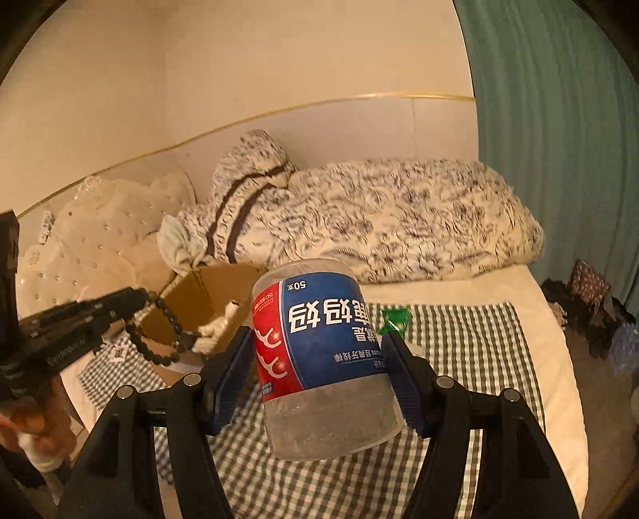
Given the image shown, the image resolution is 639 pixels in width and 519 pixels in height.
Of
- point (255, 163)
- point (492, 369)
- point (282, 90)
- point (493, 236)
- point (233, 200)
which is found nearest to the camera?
point (492, 369)

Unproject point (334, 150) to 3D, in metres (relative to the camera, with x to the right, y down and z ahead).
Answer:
(0.085, -0.638, 1.230)

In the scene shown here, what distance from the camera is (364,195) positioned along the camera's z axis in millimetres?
777

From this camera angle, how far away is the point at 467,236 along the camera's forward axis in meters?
0.587

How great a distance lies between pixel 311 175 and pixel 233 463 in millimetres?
946

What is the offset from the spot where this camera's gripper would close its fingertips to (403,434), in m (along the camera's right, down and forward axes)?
(0.129, 0.219, 0.171)

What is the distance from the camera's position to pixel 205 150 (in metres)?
1.505

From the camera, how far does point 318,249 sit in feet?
2.168

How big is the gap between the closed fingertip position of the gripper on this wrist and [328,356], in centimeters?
3.7

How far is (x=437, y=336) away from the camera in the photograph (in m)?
0.455

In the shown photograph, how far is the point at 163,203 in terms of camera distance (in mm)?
1460

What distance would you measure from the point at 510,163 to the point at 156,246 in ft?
5.736

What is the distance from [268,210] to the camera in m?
0.726

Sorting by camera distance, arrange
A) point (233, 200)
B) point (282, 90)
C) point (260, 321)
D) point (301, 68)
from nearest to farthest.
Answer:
1. point (260, 321)
2. point (233, 200)
3. point (301, 68)
4. point (282, 90)

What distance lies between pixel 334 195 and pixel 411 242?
0.286m

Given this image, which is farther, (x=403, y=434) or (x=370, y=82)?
(x=370, y=82)

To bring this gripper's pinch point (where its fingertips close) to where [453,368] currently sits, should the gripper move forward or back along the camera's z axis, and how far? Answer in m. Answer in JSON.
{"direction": "forward", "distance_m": 0.255}

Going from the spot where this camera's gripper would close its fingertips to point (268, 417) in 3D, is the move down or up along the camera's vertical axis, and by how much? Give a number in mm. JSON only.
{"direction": "down", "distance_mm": 27}

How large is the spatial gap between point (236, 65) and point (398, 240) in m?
1.505

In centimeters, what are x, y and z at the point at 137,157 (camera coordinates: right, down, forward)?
(-129.6, -79.2, 128.0)

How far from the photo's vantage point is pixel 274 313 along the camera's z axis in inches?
4.28

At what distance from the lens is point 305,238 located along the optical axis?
0.681 metres

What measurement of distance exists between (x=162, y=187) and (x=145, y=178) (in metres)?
0.158

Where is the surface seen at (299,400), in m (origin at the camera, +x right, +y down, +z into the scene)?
(-0.007, 0.050, 0.085)

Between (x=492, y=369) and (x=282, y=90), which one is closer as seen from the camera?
(x=492, y=369)

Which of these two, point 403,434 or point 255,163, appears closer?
point 403,434

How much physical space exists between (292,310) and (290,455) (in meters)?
0.063
